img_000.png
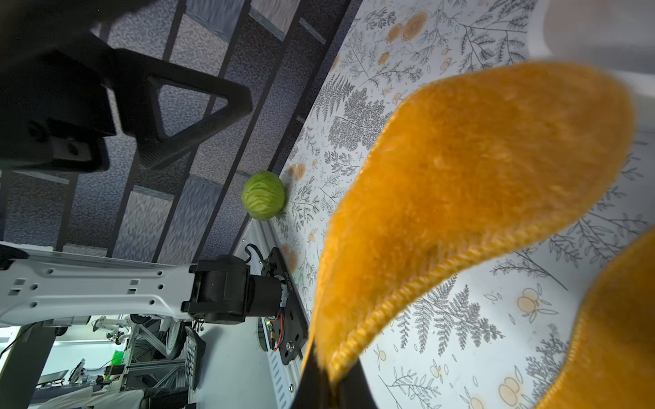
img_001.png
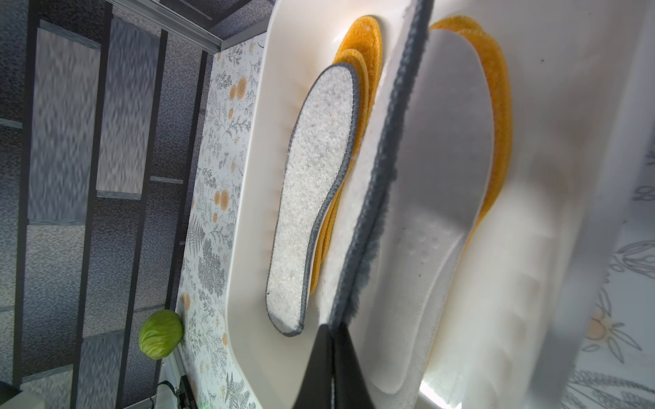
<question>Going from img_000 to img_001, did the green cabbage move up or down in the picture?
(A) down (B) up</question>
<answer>(A) down</answer>
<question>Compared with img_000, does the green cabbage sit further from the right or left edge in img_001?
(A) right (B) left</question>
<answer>(A) right</answer>
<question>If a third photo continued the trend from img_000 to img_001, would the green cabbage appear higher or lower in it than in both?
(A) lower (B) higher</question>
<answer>(A) lower</answer>
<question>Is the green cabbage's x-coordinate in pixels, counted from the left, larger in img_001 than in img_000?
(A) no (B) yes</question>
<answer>(A) no</answer>
